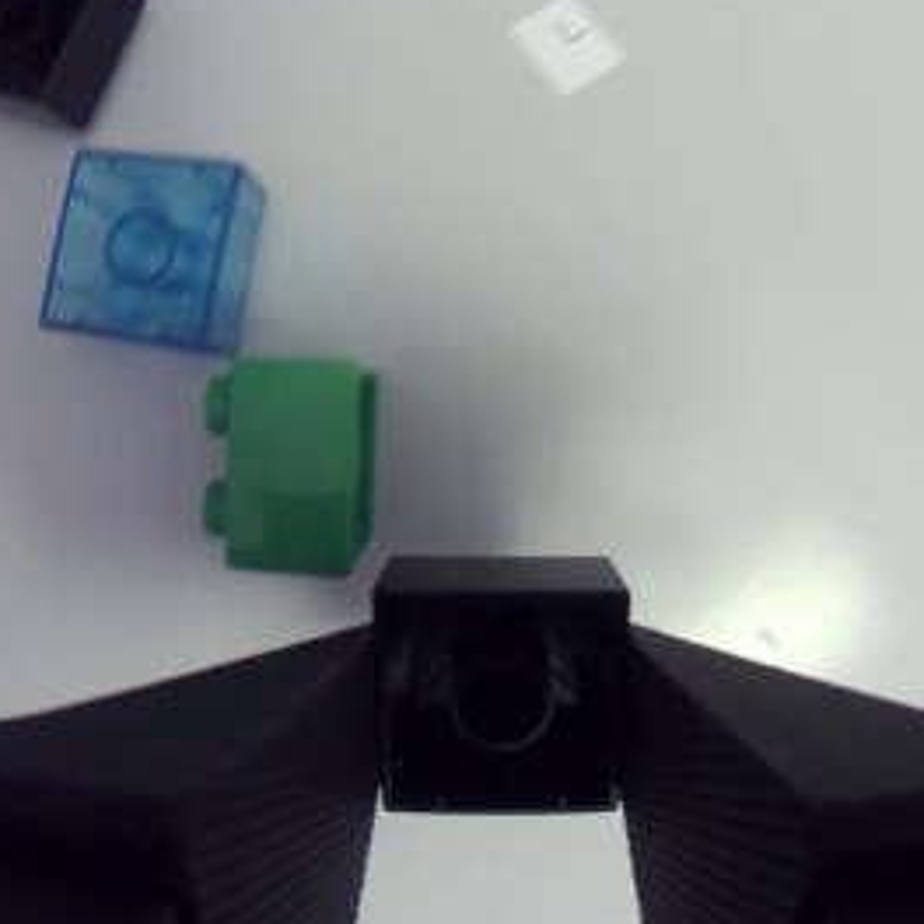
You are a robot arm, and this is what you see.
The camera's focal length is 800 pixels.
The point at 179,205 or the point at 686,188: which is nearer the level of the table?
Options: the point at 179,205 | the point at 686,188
the point at 686,188
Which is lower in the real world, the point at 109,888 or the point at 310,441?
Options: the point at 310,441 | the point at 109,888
the point at 310,441
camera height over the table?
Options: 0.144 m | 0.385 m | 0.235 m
0.144 m
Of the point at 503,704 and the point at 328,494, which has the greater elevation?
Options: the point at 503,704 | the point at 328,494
the point at 503,704
